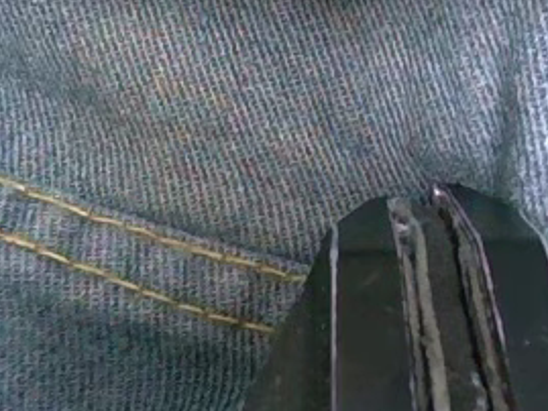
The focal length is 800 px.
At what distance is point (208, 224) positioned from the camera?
0.10 meters

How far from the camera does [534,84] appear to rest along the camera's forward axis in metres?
0.09

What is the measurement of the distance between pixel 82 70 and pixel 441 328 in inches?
2.27

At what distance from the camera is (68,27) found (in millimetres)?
102

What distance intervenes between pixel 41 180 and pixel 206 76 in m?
0.03

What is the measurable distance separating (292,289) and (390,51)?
1.22 inches

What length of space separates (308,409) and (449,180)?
0.135 ft

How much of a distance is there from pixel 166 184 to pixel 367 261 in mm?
36

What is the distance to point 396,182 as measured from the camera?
0.10 m

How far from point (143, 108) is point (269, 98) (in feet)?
0.05

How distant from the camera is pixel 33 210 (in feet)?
0.34

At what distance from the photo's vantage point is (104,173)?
0.339 ft

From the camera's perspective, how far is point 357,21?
3.79 inches

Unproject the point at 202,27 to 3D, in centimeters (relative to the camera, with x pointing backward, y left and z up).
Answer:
(-10.0, 0.9, 2.2)

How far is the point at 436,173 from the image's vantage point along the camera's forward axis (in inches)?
3.74

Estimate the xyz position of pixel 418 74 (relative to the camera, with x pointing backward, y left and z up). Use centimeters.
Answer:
(-9.5, -1.8, 1.6)

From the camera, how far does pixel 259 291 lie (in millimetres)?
98

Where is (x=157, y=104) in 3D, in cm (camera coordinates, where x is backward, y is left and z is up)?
(-10.1, 1.4, 1.3)

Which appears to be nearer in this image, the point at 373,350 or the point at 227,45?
the point at 373,350
